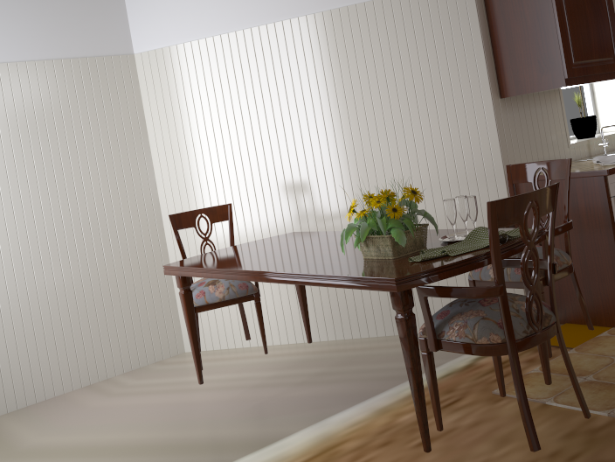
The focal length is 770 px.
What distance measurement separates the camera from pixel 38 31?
4606mm

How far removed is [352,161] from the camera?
178 inches

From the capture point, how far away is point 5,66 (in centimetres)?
449

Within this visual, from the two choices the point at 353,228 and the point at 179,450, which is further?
the point at 179,450

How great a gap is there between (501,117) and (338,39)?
105 cm

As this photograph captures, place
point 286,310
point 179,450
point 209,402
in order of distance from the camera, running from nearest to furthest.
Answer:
point 179,450 → point 209,402 → point 286,310

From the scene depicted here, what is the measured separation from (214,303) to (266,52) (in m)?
1.62

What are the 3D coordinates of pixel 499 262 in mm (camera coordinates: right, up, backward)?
(564, -91, -2269)

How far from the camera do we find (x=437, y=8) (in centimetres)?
420

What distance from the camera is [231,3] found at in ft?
15.3

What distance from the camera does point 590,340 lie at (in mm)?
3815

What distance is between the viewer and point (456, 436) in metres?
3.04

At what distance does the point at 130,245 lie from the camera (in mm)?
4944

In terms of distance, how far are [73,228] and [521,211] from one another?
3.20 m

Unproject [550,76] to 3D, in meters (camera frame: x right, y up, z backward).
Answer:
(1.28, 0.80, -3.93)

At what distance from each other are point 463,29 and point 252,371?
2.24 meters

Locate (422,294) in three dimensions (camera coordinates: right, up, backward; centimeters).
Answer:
(36, -20, -247)

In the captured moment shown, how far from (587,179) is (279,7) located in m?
2.04

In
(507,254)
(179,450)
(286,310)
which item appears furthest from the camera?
(286,310)

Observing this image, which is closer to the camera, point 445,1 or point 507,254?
point 507,254

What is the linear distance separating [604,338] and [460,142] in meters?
1.27

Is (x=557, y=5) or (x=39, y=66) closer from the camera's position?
(x=557, y=5)

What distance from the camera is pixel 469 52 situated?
4.18m
